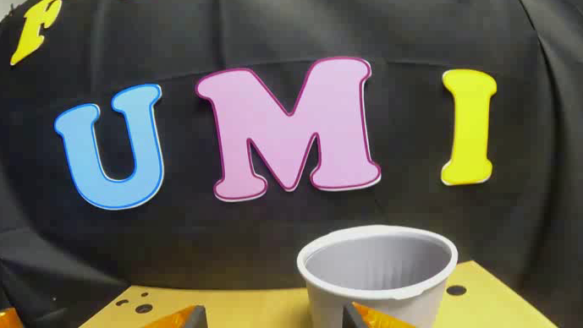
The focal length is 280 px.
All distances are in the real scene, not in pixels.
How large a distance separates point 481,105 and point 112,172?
33.12 inches

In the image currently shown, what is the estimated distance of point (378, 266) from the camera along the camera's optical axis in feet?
1.337

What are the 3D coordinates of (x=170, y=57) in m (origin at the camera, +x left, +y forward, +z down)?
(0.239, 0.478, -0.257)

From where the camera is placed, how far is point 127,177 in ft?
1.682

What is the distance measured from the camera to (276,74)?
0.488 meters

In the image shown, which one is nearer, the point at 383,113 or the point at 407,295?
the point at 407,295

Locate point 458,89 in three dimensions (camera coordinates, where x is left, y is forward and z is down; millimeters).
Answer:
(-359, 484, -191)

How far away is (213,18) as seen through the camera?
1.530 feet

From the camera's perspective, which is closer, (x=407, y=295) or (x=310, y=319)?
(x=407, y=295)

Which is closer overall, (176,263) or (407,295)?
(407,295)

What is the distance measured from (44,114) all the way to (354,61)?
742 mm

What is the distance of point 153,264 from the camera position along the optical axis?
22.16 inches

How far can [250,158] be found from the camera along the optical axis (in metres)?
0.514

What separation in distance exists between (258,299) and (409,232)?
1.347 feet

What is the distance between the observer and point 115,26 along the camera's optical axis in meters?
0.461

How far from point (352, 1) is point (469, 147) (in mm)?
429

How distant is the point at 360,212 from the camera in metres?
0.538

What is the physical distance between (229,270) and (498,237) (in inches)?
28.05

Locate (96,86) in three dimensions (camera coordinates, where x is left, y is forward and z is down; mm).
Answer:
(433, 479, -217)

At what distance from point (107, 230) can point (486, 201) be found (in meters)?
0.932

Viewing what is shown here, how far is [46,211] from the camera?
0.501 meters
